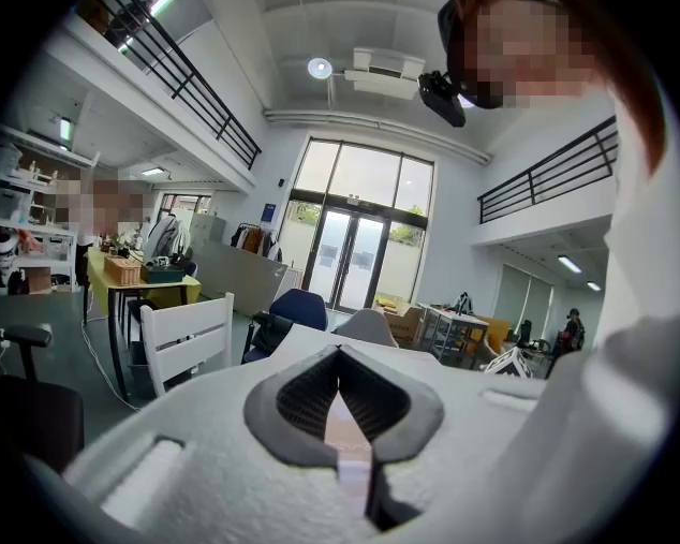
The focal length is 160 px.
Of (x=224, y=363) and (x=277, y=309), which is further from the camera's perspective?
(x=277, y=309)

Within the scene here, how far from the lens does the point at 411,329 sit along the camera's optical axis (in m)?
2.83

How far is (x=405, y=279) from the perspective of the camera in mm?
3785

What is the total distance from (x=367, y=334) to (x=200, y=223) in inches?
181.47

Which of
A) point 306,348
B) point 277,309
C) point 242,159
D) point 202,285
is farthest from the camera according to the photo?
point 242,159

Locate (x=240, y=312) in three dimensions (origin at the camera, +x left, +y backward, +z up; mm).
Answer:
(1700, -2501, -710)

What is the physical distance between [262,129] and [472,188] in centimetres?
597.5

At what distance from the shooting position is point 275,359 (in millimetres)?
451

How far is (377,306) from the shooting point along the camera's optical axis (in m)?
3.61

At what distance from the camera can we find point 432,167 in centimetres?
361.7

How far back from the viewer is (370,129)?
333.8 cm

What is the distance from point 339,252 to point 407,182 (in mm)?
2558

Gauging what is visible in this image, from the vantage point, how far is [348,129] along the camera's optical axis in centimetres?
347.8

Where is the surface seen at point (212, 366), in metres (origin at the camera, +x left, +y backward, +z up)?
(1.139, -1.125, -0.860)

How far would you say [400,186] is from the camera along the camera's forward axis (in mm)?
3732

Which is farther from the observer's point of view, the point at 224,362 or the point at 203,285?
the point at 203,285

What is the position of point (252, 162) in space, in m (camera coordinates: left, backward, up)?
(2.334, -3.505, 2.910)

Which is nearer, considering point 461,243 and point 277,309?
point 277,309

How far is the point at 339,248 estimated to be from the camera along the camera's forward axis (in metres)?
3.87

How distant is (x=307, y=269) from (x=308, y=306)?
2761 mm

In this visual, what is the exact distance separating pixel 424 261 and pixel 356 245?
64.02 inches

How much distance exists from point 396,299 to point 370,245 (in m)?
1.47

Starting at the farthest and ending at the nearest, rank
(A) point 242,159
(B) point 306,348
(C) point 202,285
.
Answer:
1. (A) point 242,159
2. (C) point 202,285
3. (B) point 306,348
